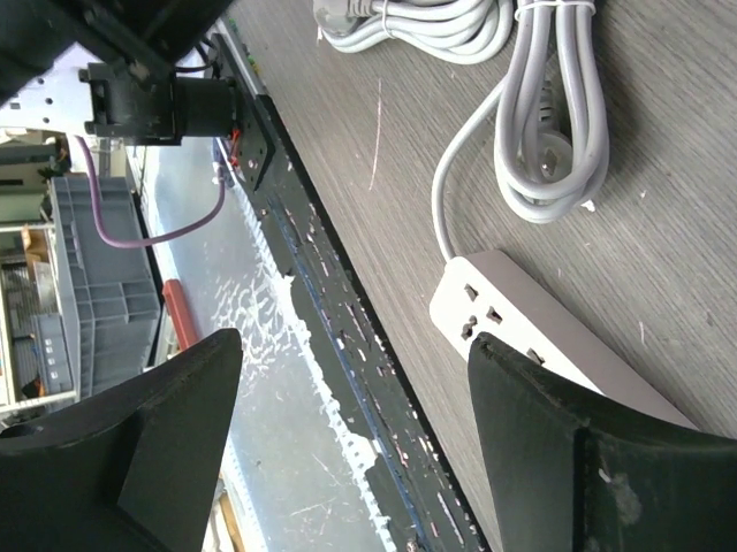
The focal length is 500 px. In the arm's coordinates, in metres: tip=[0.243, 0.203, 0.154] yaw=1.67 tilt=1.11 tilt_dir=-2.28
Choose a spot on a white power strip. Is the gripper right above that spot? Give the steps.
White power strip: at (491, 299)
Spot straight below the gripper: (606, 289)
Error right in the picture ≈ -0.046 m
Error up in the picture ≈ -0.009 m
Picture right, in the arm's axes = (cos(yaw), sin(yaw)) = (cos(1.67), sin(1.67)) = (-0.099, 0.995)
Picture up, in the arm's axes = (-sin(yaw), cos(yaw)) = (-0.995, -0.099)
Move = error right · picture right + error up · picture up = -0.046 · (-0.099, 0.995) + (-0.009) · (-0.995, -0.099) = (0.014, -0.045) m
Target = tip + move = (0.243, 0.203) + (0.014, -0.045) = (0.257, 0.158) m
Length of the move = √(0.014² + (-0.045)²) = 0.047 m
Lined up (within 0.02 m)? 0.047 ≥ 0.02, so no
